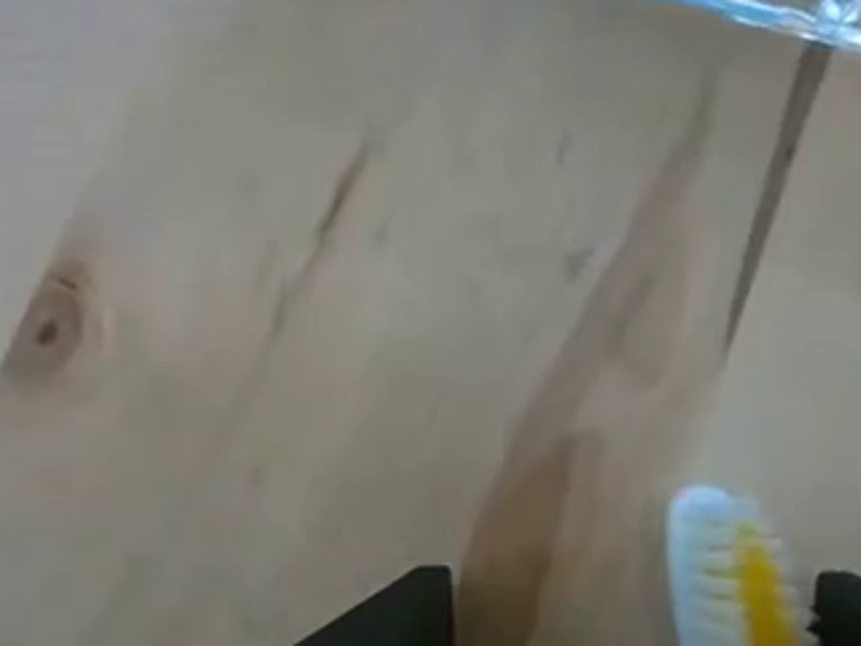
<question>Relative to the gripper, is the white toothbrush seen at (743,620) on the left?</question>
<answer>No</answer>
